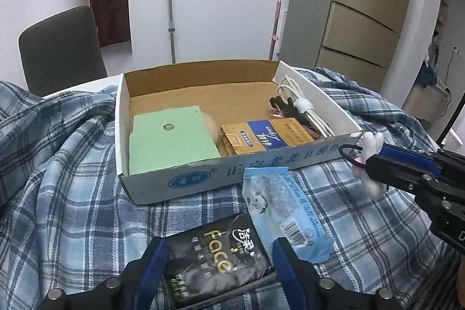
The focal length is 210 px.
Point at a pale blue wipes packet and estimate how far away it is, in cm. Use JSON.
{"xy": [281, 210], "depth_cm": 13.6}
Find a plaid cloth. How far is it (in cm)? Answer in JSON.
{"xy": [38, 212], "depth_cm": 12.7}
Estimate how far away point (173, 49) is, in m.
1.087
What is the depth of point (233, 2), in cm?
91.0
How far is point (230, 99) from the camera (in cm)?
26.5
